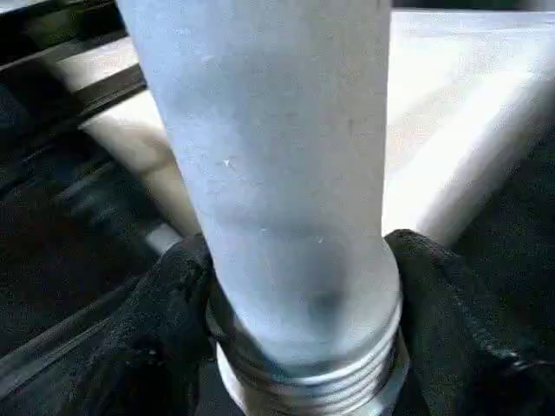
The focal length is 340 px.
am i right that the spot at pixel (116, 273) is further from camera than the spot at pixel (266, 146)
Yep

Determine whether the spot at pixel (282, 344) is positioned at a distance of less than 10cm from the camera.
Yep

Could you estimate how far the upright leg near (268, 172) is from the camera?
About 5.2cm from the camera.

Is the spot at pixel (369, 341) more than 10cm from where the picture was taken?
Nope

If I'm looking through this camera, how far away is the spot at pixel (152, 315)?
Close to 6.6cm.

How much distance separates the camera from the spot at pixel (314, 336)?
Depth: 6.9cm.

